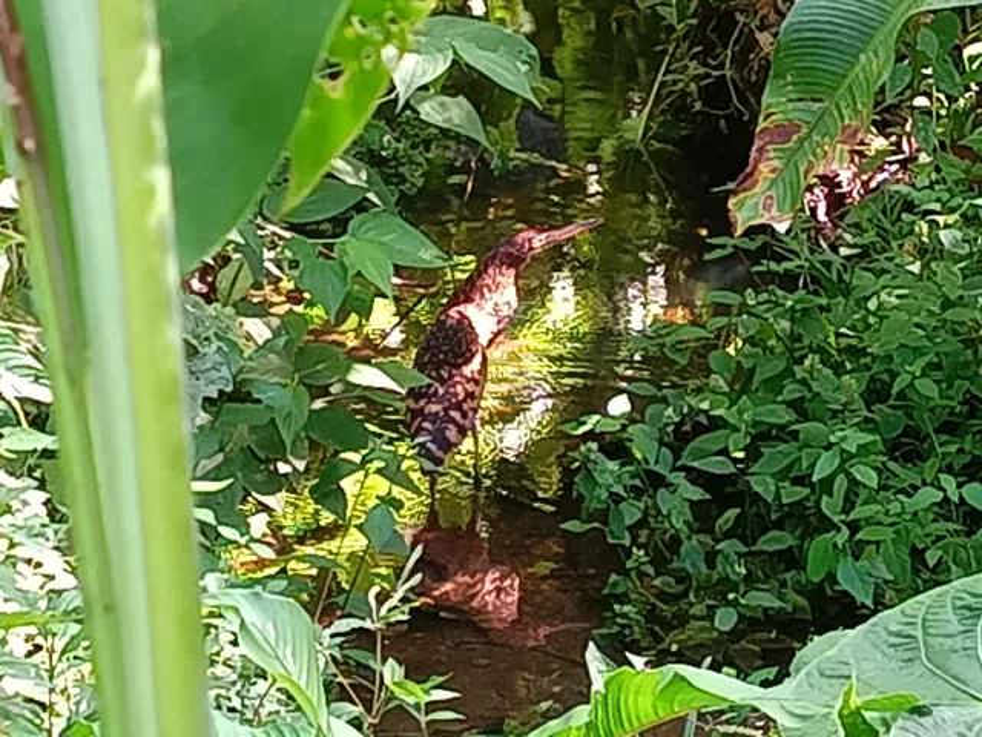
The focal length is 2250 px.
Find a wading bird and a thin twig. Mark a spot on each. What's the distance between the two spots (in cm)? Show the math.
Wading bird: pixel (468, 346), depth ≈ 455.4 cm
Thin twig: pixel (339, 547), depth ≈ 419.1 cm
Difference in the image plane ≈ 44.6 cm
Depth difference = 455.4 − 419.1 = 36.3 cm
Total distance = √(difference in the image plane² + depth difference²) = √(44.6² + 36.3²) = 57.5 cm
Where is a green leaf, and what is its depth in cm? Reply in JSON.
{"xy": [278, 644], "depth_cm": 252.1}
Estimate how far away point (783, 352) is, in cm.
454.0
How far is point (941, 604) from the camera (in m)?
2.397
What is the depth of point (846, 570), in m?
4.007
